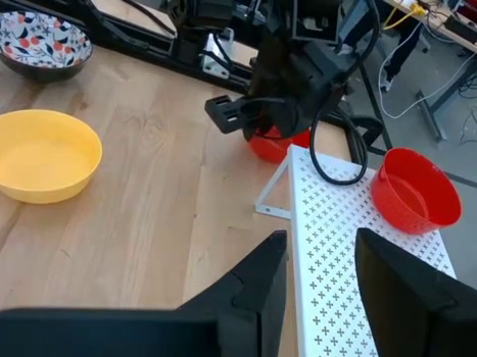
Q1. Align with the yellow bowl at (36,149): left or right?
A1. left

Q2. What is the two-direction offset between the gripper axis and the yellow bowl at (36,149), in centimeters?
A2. left: 31.9 cm, down: 4.4 cm

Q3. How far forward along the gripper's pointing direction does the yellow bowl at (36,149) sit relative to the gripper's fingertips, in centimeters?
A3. 29.7 cm

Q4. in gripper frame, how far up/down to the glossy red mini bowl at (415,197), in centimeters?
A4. down: 12.0 cm

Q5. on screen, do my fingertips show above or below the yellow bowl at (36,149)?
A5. below

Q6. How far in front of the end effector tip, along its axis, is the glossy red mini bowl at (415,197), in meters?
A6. 0.329 m

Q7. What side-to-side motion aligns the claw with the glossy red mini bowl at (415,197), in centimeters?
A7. right: 16.7 cm

